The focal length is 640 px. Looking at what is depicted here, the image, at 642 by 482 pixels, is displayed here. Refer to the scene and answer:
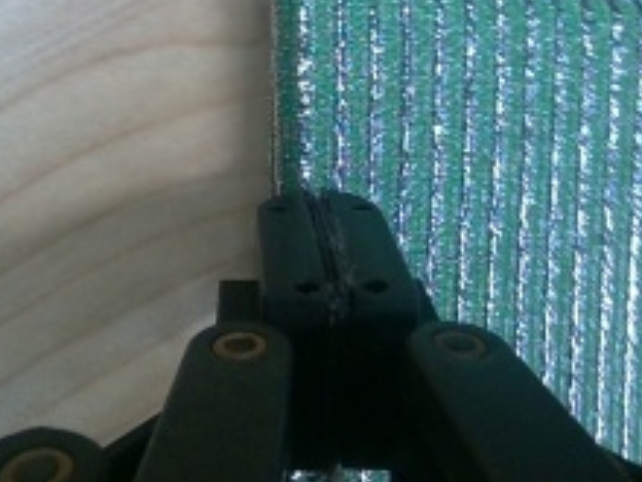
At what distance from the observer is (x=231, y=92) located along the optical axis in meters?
0.119

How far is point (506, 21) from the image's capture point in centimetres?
11.3

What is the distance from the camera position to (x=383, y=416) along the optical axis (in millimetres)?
85

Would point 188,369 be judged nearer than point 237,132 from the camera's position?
Yes

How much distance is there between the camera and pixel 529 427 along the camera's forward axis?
6.3 centimetres

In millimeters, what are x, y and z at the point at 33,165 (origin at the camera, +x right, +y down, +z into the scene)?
(-52, -14, 109)

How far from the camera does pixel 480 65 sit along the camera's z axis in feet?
0.370

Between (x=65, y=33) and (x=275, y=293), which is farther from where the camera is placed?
(x=65, y=33)

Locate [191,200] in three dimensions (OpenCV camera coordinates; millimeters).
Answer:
(-25, -8, 118)

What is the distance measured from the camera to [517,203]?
4.72 inches

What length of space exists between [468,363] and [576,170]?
6.4 cm

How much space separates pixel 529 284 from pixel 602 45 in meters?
0.046

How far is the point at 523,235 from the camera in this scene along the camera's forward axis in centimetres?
12.1

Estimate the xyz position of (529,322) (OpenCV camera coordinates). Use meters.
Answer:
(0.038, 0.015, 0.123)

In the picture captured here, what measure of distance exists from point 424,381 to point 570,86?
73 millimetres

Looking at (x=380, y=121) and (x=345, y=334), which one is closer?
(x=345, y=334)

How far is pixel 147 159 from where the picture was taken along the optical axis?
115 millimetres

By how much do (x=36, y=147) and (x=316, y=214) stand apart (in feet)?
0.172

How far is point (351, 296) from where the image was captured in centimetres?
8.3

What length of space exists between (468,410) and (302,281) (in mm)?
27
